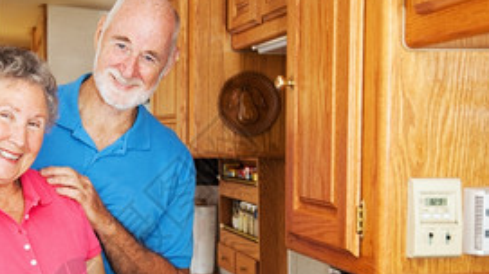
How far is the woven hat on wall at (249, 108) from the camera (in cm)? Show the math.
Edges: (249, 70), (249, 138)
Actual size ≈ 20.9 cm
Apparent size = 138 - 70 = 68 px
Focal length ≈ 840 px
Depth = focal length · actual size / apparent size = 840 · 20.9 / 68 = 258.2 cm
